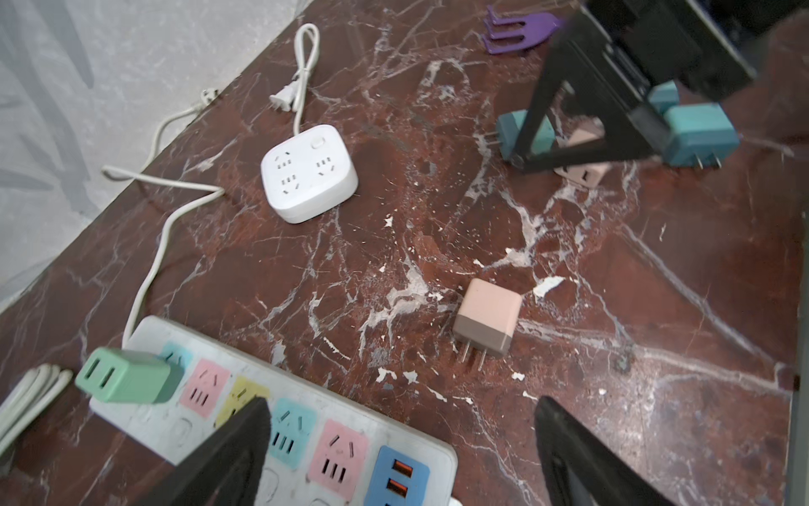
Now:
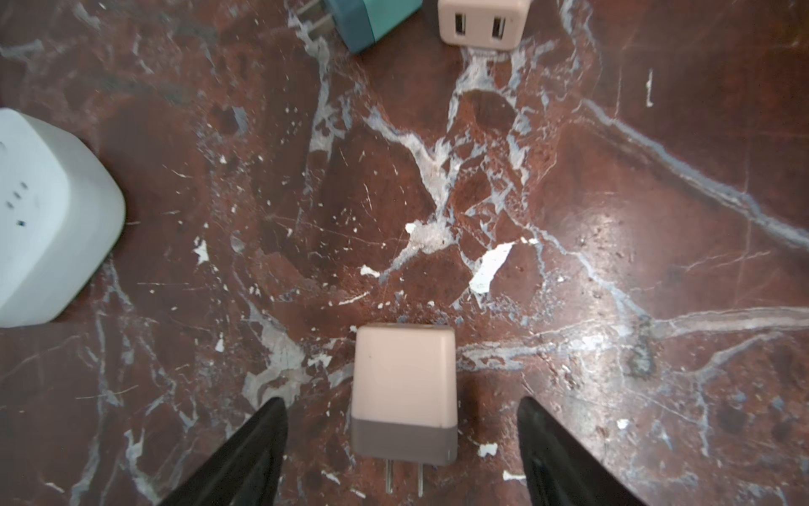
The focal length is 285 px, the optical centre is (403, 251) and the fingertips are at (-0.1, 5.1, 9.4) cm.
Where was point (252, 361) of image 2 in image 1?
[397, 283]
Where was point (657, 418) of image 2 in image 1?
[623, 396]
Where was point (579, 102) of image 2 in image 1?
[621, 224]
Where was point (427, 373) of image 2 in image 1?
[504, 307]
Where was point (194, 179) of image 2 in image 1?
[397, 187]
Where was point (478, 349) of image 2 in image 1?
[528, 323]
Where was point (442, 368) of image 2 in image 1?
[512, 309]
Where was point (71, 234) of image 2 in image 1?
[339, 187]
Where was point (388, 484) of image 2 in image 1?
[454, 372]
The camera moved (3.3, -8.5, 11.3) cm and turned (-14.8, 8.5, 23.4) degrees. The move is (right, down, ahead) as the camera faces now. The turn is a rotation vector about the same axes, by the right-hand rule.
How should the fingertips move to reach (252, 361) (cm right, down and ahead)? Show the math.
Match in image 1: (397, 283)
Lens distortion: small
With the camera's turn undone = (397, 283) rotated by (14.8, -8.5, -23.4) degrees = (354, 219)
Parallax in y = 219 - 361 = -142 px
Pixels from centre = 219 - 251 = -32 px
Depth = (focal length · move down - pixels from centre · move ahead) / parallax = (285 · (-8.5) - (-32) · 11.3) / (-142) = (-2422.5 - (-361.6)) / (-142) = -2060.9 / (-142) = 14.5 cm
Right of the camera ≈ -7.7 cm
Down from the camera ≈ 5.2 cm
Offset = (right, down, depth) - fingertips = (-7.7, 5.2, 14.5) - (-0.1, 5.1, 9.4) = (-7.6, 0.1, 5.1) cm
Would closing now pinch that exact spot? no
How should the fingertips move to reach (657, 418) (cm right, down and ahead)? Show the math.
Match in image 1: (623, 396)
Lens distortion: small
With the camera's turn undone = (623, 396) rotated by (14.8, -8.5, -23.4) degrees = (573, 231)
Parallax in y = 231 - 418 = -187 px
Pixels from centre = 231 - 251 = -20 px
Depth = (focal length · move down - pixels from centre · move ahead) / parallax = (285 · (-8.5) - (-20) · 11.3) / (-187) = (-2422.5 - (-226)) / (-187) = -2196.5 / (-187) = 11.7 cm
Right of the camera ≈ 10.5 cm
Down from the camera ≈ 6.4 cm
Offset = (right, down, depth) - fingertips = (10.5, 6.4, 11.7) - (-0.1, 5.1, 9.4) = (10.6, 1.3, 2.3) cm
Would closing now pinch that exact spot? no
